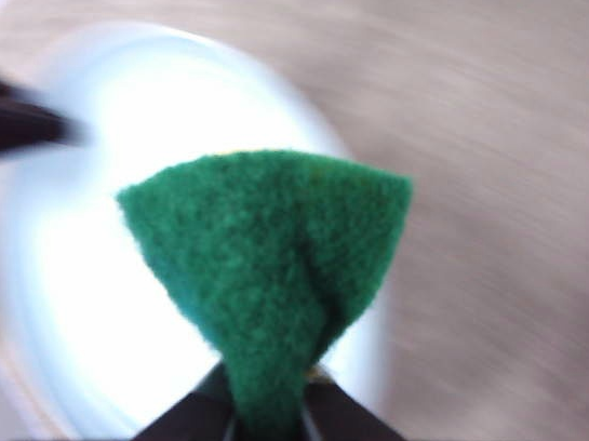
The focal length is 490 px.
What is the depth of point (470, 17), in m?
0.397
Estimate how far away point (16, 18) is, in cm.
63.5
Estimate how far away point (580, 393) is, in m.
0.272
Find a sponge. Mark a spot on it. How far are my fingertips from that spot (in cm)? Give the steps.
Where the fingertips would meet: at (265, 347), depth ≈ 13.4 cm
Sponge: at (270, 244), depth ≈ 9.4 cm
Ahead = object depth - fingertip depth = 9.4 - 13.4 = -4.0 cm
Right of the fingertips ≈ 0.1 cm
Down from the fingertips ≈ -2.8 cm
Distance = sqrt(ahead^2 + right^2 + down^2) = sqrt((-4.0)^2 + 0.1^2 + (-2.8)^2) = 4.9 cm
